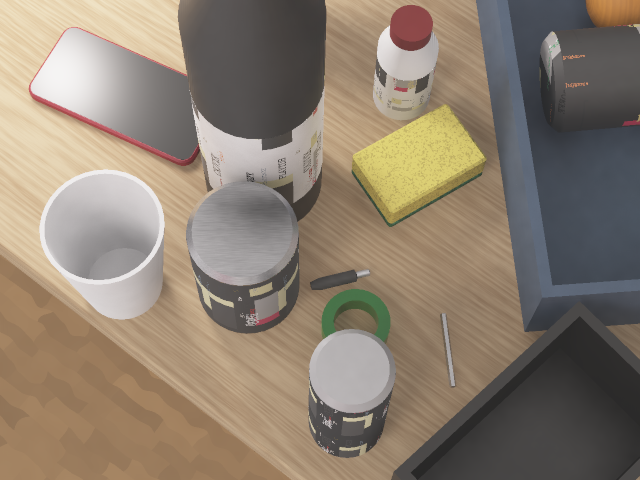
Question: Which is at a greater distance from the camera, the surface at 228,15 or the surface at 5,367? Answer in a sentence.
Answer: Measured from the camera, the farther of the surface at 228,15 and the surface at 5,367 is the surface at 5,367.

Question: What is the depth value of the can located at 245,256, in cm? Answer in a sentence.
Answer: The range from the camera to the can located at 245,256 is 82.9 centimeters.

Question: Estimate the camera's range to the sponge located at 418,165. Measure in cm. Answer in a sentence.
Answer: The camera's distance to the sponge located at 418,165 comes out to 94.4 centimeters.

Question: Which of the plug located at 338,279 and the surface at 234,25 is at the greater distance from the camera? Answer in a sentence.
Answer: Of the two, the plug located at 338,279 and the surface at 234,25, the farther is the plug located at 338,279.

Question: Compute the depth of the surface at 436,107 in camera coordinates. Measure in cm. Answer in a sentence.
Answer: The photo places the surface at 436,107 at a depth of 99.5 centimeters.

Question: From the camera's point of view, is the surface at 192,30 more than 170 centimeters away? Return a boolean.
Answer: false

